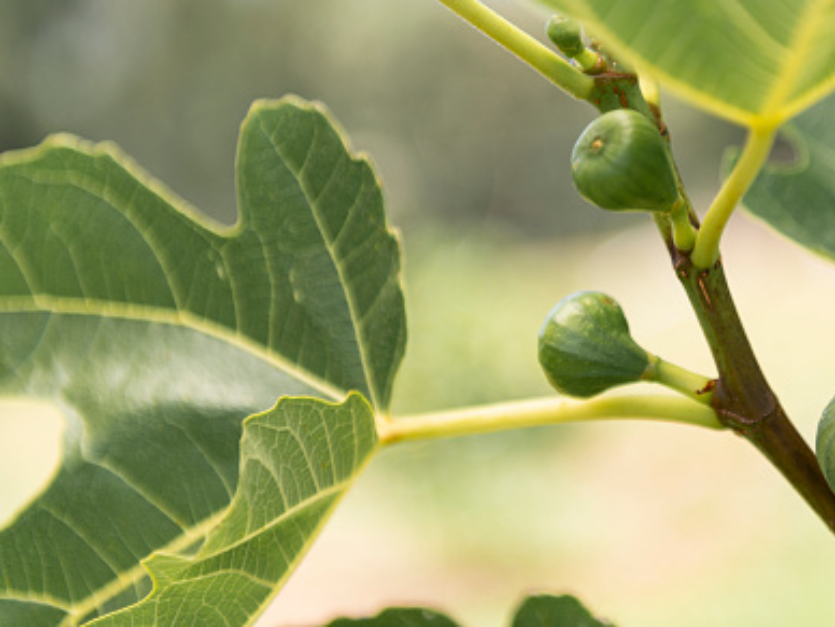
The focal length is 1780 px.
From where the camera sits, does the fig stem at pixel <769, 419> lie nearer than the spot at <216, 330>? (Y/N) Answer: Y.
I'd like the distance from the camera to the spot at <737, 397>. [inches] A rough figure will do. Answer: 14 in.
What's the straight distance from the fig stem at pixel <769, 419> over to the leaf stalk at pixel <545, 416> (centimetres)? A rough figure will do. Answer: 5 cm.
